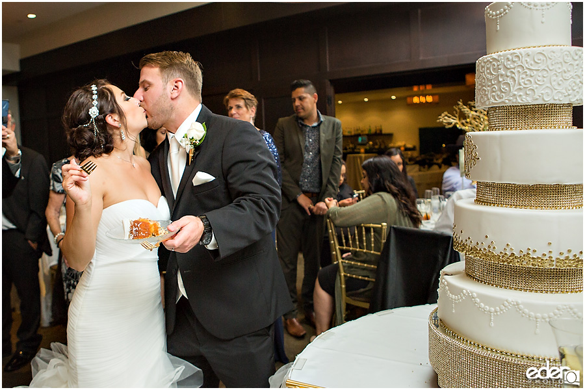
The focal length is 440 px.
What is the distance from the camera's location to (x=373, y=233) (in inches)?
104

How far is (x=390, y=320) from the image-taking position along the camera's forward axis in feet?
4.88

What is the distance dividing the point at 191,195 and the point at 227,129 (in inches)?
10.5

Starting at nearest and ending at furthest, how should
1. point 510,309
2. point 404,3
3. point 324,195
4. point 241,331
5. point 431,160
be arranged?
point 510,309 → point 241,331 → point 324,195 → point 404,3 → point 431,160

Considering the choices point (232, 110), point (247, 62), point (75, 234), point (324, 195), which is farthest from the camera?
point (247, 62)

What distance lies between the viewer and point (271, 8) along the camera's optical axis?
15.9 ft

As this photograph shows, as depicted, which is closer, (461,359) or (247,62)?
(461,359)

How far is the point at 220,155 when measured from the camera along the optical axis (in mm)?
1535

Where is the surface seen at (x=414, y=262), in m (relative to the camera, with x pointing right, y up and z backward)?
(0.62, -0.34, -2.25)

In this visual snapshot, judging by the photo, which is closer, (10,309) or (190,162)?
(190,162)

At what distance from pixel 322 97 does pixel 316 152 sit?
1632 mm

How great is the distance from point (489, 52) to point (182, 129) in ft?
3.31

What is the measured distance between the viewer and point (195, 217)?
1.29m

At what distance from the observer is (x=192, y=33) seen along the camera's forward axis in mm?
4504

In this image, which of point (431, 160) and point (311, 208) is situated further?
point (431, 160)

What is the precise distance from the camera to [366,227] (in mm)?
2711

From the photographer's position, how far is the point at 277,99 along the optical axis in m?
5.38

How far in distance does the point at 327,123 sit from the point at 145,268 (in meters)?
2.46

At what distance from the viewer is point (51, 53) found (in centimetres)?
724

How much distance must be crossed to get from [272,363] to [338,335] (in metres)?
0.44

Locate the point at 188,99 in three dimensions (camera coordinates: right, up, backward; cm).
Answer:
(-38, 34, -161)

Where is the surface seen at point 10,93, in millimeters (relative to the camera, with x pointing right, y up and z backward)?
(-5621, 2012, -8844)

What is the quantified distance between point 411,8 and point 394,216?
2.78 m
